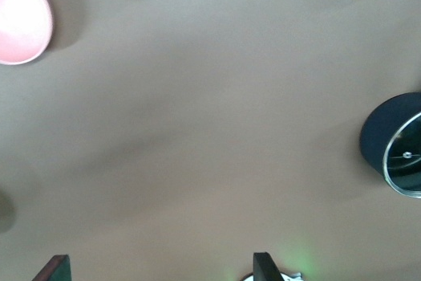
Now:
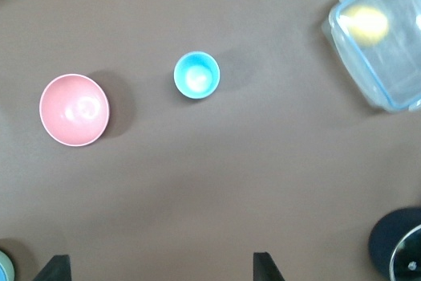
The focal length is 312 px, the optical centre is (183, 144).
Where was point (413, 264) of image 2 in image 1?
[408, 154]
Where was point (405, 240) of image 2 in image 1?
[402, 130]
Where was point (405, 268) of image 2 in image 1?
[398, 157]
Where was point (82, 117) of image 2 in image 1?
[19, 25]
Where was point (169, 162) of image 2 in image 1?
[137, 71]
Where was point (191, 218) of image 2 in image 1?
[170, 132]
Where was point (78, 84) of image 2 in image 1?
out of view
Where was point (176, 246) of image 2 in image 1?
[158, 163]
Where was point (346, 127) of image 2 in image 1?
[345, 5]
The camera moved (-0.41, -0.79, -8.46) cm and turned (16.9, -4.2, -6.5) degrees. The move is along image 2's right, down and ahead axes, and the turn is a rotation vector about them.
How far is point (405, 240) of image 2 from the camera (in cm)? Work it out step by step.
Same point in image 1: (402, 130)
Lens distortion: small
Corrected for the turn = (402, 130) rotated by (-16.9, 4.2, 6.5) degrees = (444, 255)
Shift in x = 444 - 405 = 39 px
Pixels from centre = 444 - 183 = 261 px
Depth = (focal length * move right - pixels from centre * move ahead) / shift = (312 * (-0.41) - 261 * (-8.46)) / 39 = (-127.92 - (-2208.06)) / 39 = 2080.14 / 39 = 53.3 cm
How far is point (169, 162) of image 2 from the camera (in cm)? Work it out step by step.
Same point in image 1: (137, 71)
Lens distortion: small
Corrected for the turn = (137, 71) rotated by (-16.9, 4.2, 6.5) degrees = (164, 161)
Shift in x = 164 - 169 = -5 px, too small to triangulate
Depth by eye ~ 62.8 cm
